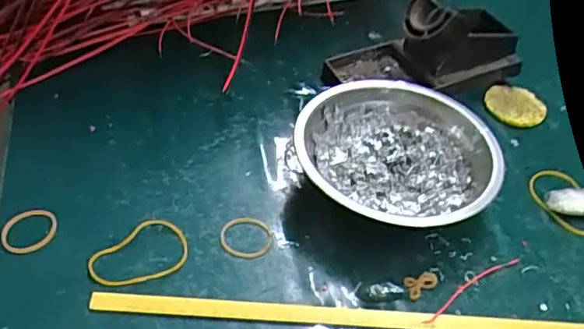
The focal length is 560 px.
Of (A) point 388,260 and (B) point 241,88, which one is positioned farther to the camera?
(B) point 241,88

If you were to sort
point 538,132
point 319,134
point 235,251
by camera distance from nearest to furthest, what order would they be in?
point 235,251 → point 319,134 → point 538,132

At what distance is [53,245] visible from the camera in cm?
32.4

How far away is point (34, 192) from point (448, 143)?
27.2 centimetres

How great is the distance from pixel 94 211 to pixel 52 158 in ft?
0.189

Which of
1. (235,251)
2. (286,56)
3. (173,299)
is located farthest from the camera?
(286,56)

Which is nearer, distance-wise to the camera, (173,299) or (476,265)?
(173,299)

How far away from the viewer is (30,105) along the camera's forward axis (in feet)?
1.329

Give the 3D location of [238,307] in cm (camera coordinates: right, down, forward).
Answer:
(-2.9, 7.6, 30.1)

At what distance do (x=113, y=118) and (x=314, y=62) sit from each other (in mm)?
168

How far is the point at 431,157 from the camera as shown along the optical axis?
38.9 centimetres

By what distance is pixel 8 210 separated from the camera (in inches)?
13.17

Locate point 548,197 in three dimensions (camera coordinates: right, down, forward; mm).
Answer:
(172, 22, 377)

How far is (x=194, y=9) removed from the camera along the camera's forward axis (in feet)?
1.567

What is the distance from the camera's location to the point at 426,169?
38.3 cm

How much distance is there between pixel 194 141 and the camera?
1.286 ft

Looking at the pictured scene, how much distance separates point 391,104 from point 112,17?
23.3 centimetres

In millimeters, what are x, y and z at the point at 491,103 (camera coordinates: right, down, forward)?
(159, -49, 449)

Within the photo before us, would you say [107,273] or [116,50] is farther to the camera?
[116,50]

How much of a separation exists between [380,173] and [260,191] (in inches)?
3.21

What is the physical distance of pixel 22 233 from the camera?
12.90 inches

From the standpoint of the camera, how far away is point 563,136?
1.415 ft

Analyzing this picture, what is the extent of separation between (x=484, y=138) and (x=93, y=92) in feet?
0.929
